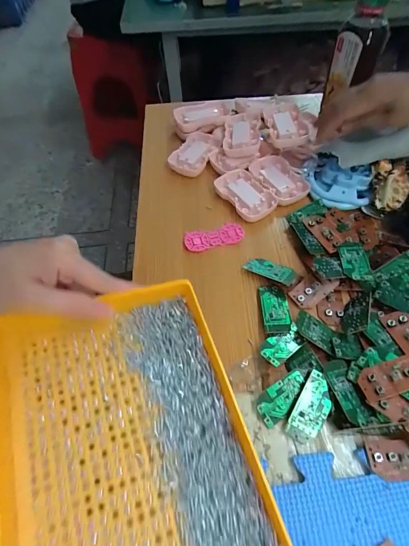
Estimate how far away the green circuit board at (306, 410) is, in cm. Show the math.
Endpoints: (324, 375), (294, 439)
Real size: about 6.3 cm
Size in the image = sqrt((324 - 294)^2 + (439 - 375)^2) = 71 px
Focal length: about 330 px
Depth = focal length * real size / size in the image = 330 * 6.3 / 71 = 29.3 cm
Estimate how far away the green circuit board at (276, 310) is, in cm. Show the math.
Endpoints: (270, 285), (279, 334)
Real size: about 5.3 cm
Size in the image = sqrt((279 - 270)^2 + (334 - 285)^2) = 50 px
Depth = focal length * real size / size in the image = 330 * 5.3 / 50 = 35.0 cm
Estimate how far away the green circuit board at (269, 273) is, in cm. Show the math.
Endpoints: (247, 261), (295, 280)
Real size: about 6.0 cm
Size in the image = sqrt((295 - 247)^2 + (280 - 261)^2) = 52 px
Depth = focal length * real size / size in the image = 330 * 6.0 / 52 = 38.1 cm
